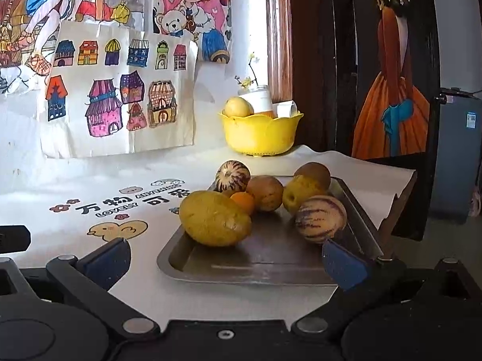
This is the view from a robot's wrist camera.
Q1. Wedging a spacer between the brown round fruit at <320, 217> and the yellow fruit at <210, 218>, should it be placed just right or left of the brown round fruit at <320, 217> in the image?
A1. left

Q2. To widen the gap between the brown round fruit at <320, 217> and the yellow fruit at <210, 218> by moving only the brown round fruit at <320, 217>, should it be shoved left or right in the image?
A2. right

